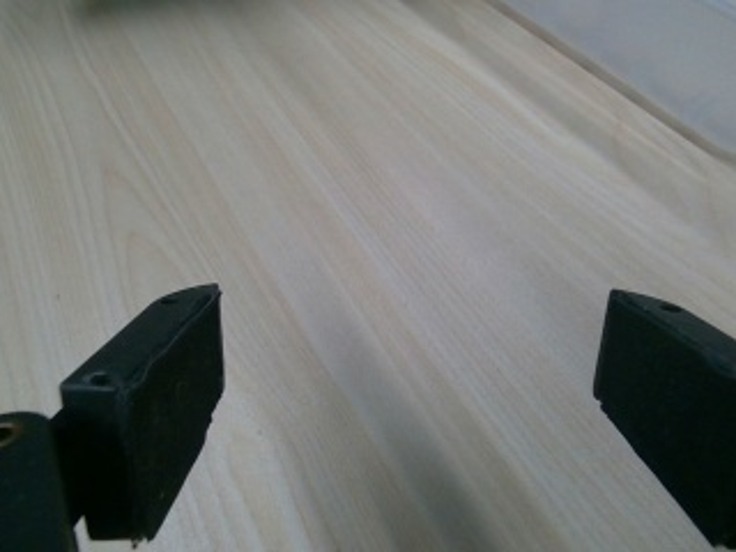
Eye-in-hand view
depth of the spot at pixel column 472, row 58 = 223 millimetres
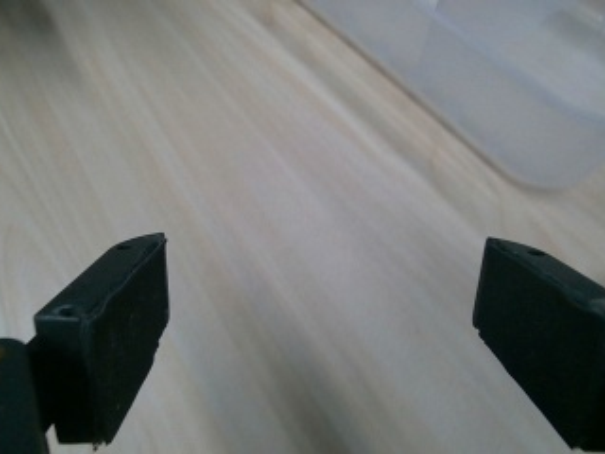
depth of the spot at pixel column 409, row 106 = 212 millimetres
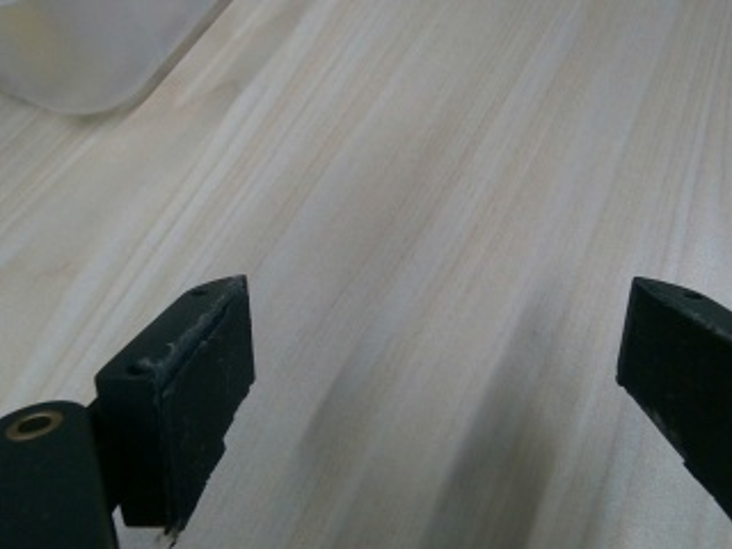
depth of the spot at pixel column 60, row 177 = 165 millimetres
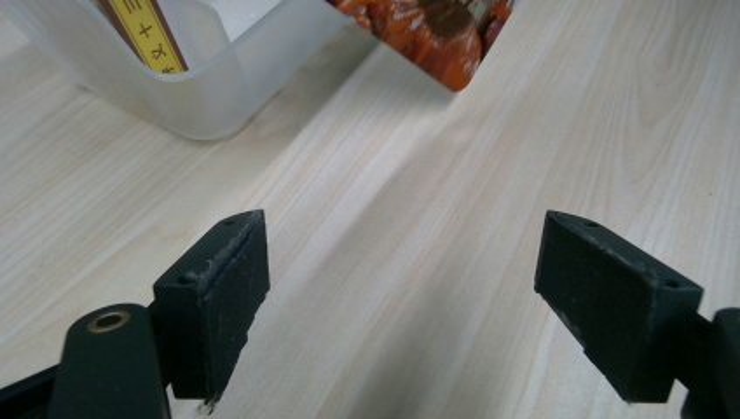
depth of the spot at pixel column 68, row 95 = 229 millimetres
